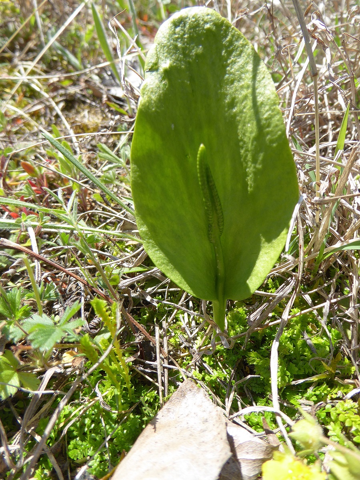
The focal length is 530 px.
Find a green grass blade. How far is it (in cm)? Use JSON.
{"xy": [85, 171], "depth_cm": 13.8}
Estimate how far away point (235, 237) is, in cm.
12.1
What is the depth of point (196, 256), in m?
0.123
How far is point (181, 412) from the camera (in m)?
0.118
